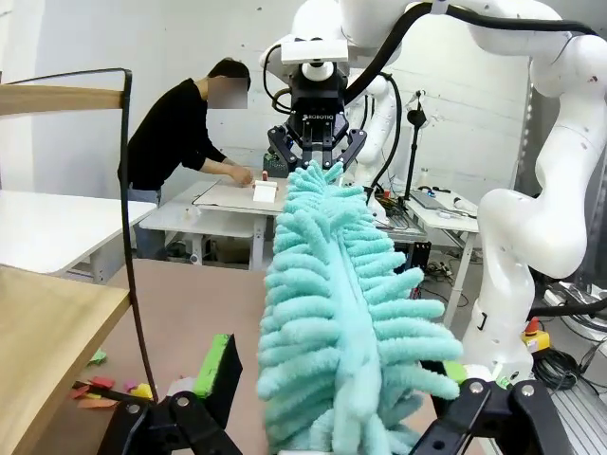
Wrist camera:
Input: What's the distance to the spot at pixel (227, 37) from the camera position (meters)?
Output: 2.661 m
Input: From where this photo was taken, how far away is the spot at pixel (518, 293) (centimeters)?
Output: 52.5 cm
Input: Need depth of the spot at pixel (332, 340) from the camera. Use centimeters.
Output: 10.0 cm
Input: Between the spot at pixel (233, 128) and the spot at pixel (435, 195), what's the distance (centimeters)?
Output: 187.4 cm
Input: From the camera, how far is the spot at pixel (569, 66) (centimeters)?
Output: 39.7 cm
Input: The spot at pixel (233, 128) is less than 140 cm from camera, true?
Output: no
